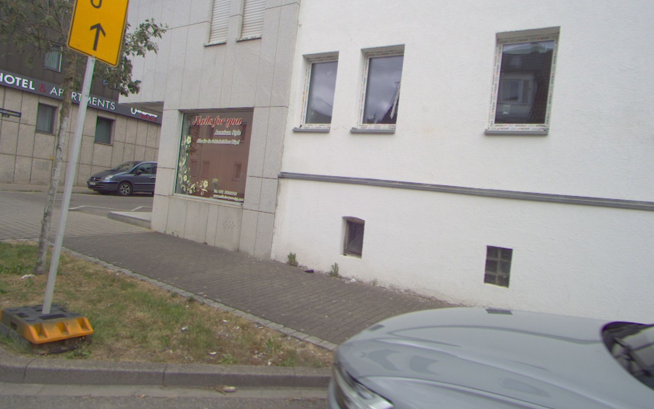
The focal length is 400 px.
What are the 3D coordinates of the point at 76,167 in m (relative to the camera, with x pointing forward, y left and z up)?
(20.49, 12.64, 1.82)

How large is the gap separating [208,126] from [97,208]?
275 inches

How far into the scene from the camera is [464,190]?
570 centimetres

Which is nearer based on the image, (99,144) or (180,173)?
(180,173)

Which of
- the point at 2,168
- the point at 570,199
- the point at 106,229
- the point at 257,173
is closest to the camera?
the point at 570,199

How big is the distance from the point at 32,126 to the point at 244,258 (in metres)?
17.0

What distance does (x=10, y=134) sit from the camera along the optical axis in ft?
59.4

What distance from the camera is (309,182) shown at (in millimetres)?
7116

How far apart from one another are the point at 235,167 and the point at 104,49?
5.27 m

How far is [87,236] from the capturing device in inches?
327

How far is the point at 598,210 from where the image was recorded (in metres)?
4.77

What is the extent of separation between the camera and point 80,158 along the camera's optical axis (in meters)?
20.6

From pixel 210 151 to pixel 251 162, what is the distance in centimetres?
180

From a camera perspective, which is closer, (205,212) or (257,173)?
(257,173)

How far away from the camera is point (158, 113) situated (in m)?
11.3

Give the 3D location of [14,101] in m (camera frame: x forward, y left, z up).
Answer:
(18.12, 13.89, 4.40)

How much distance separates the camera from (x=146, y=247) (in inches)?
303

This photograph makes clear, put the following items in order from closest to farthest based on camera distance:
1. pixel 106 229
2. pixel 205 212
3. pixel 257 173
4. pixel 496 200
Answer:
pixel 496 200, pixel 257 173, pixel 205 212, pixel 106 229

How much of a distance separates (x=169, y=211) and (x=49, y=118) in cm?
1509

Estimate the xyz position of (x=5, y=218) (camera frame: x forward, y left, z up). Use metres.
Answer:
(9.51, 7.48, -0.32)

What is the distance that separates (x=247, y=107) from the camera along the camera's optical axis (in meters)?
8.02

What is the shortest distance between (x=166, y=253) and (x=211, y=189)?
1939 mm

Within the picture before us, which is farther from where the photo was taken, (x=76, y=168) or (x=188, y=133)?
(x=76, y=168)
